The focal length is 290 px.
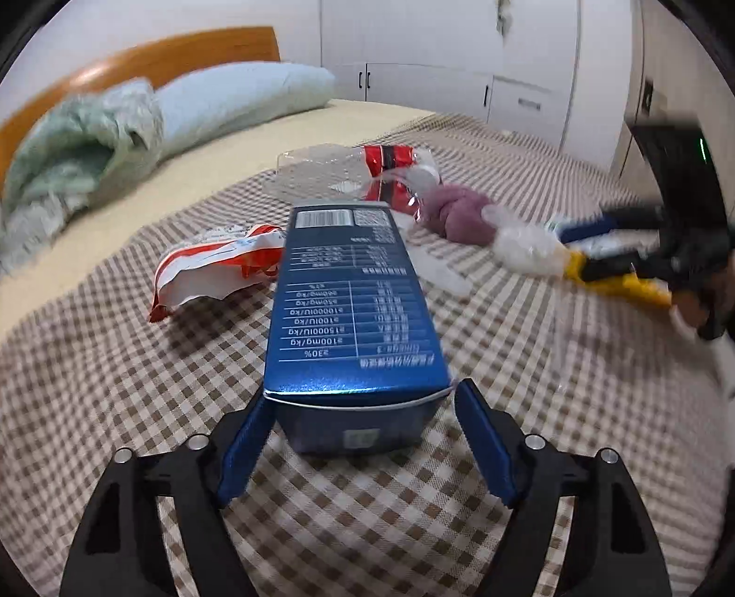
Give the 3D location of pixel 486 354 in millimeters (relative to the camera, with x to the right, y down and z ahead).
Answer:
(73, 34, 165)

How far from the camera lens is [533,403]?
138mm

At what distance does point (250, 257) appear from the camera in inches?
6.98

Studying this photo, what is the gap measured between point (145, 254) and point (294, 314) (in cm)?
26.6

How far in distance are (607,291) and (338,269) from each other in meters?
0.280

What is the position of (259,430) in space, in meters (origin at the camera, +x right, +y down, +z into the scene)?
(-0.035, 0.042, 0.081)

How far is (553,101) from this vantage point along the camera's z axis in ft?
3.218

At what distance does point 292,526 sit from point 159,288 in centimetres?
14.5

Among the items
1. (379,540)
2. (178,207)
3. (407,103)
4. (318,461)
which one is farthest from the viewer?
(407,103)

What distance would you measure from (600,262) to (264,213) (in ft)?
1.060

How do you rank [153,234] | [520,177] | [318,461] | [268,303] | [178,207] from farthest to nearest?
[520,177], [178,207], [153,234], [268,303], [318,461]

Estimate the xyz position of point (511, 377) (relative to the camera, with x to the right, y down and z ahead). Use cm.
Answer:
(8.6, 4.6, 15.2)

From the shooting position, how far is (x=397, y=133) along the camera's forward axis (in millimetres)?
624

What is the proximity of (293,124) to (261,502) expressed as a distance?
98.2 cm

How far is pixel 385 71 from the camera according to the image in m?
1.430

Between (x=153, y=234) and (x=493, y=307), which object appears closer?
(x=493, y=307)

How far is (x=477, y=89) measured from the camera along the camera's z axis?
1202mm

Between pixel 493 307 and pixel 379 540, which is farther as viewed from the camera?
pixel 493 307

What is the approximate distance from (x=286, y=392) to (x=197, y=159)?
761mm

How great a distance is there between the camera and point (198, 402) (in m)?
0.131

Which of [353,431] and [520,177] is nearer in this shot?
[353,431]

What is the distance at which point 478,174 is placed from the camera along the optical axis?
44.7cm

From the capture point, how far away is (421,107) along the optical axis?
147.4cm
